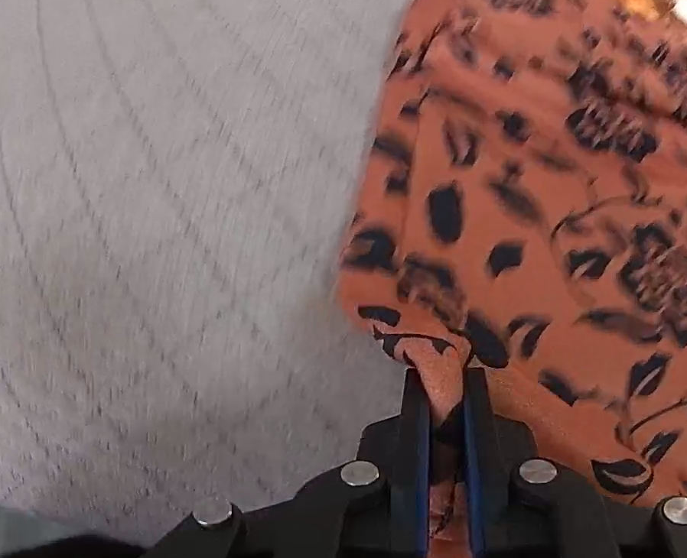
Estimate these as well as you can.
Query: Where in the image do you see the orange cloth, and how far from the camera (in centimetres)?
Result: 600,193, 22.4 centimeters
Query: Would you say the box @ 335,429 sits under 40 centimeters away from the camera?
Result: no box in view
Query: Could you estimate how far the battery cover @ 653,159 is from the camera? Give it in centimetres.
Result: no battery cover visible
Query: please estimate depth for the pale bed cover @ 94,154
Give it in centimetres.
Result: ~19.2 centimeters
